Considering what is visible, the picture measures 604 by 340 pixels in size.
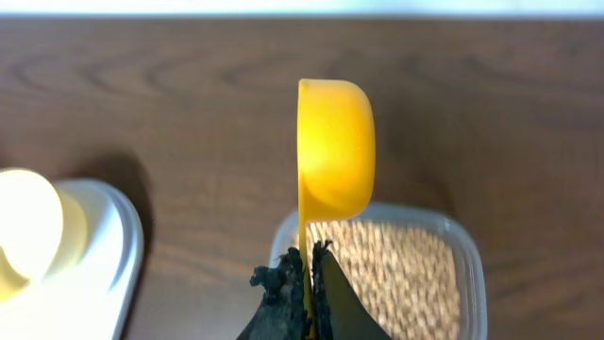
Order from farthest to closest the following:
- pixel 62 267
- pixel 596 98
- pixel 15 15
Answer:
pixel 15 15 → pixel 596 98 → pixel 62 267

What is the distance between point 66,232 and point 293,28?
344 mm

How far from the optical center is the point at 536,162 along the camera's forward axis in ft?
1.065

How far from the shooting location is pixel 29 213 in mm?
300

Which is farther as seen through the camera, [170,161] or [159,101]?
[159,101]

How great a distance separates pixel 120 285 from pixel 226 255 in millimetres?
102

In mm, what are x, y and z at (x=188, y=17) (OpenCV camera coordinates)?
(-157, -214, 432)

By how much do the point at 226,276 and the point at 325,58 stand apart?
0.930ft

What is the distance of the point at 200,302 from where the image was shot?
30.4 cm

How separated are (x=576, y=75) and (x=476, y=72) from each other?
111 millimetres

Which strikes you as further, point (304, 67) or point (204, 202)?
point (304, 67)

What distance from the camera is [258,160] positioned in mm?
350

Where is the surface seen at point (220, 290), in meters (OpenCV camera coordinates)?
(-0.079, 0.122, 0.306)

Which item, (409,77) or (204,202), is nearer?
(204,202)

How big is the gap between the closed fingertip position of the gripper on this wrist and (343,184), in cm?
3.4

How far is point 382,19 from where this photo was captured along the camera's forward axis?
40.5 cm

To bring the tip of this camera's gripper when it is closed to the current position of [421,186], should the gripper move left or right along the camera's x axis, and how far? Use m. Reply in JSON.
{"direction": "right", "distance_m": 0.130}

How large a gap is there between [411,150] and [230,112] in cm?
21.7

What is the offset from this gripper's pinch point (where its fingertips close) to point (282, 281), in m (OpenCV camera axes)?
(-0.004, -0.006, -0.017)

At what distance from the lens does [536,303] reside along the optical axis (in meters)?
0.280

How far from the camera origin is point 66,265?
26.7 centimetres

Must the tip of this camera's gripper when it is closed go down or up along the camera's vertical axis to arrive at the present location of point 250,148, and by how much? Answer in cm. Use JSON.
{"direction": "up", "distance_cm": 5.8}

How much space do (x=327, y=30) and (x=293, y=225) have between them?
0.917 feet

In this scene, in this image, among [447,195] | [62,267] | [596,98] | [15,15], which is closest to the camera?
[62,267]

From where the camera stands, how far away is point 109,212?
0.303 metres

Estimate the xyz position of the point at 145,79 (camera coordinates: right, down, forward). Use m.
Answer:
(-0.202, -0.117, 0.402)

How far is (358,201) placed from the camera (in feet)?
0.339
